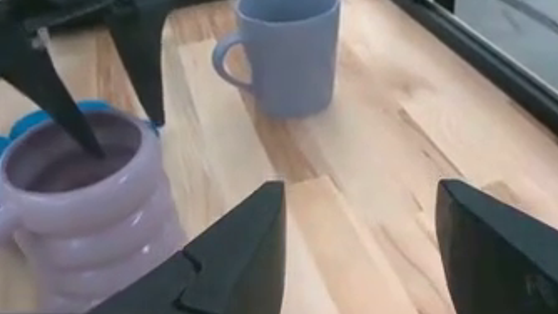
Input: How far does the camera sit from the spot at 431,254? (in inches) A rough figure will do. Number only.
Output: 14
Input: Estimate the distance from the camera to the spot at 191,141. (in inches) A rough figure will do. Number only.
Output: 19
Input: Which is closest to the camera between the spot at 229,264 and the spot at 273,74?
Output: spot at 229,264
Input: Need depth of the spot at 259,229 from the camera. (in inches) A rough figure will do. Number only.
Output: 3
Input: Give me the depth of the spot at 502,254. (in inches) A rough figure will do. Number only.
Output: 3
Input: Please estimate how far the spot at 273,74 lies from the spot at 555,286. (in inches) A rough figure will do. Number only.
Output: 16
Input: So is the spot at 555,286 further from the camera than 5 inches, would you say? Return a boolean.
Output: false
